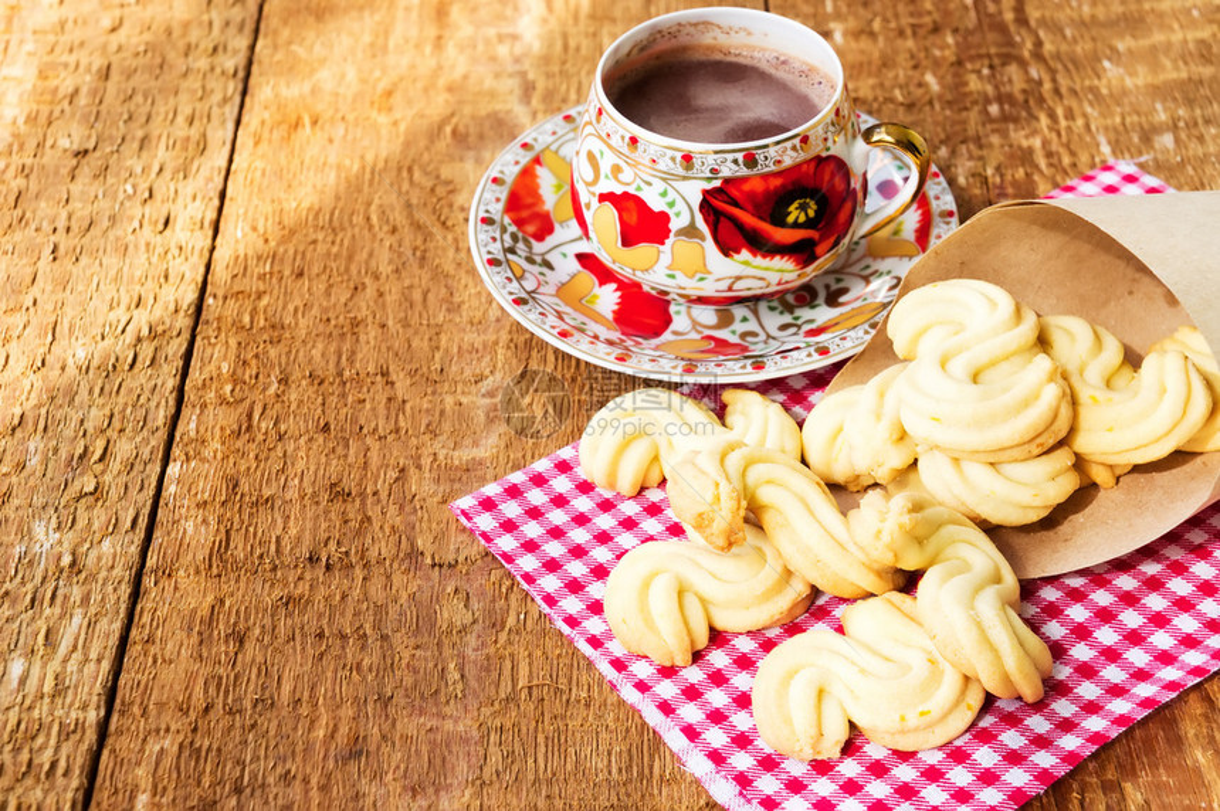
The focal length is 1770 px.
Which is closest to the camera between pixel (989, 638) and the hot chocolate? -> pixel (989, 638)
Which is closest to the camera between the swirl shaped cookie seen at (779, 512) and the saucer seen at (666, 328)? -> the swirl shaped cookie
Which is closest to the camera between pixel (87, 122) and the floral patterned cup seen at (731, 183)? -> the floral patterned cup seen at (731, 183)
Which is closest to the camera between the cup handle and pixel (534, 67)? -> the cup handle
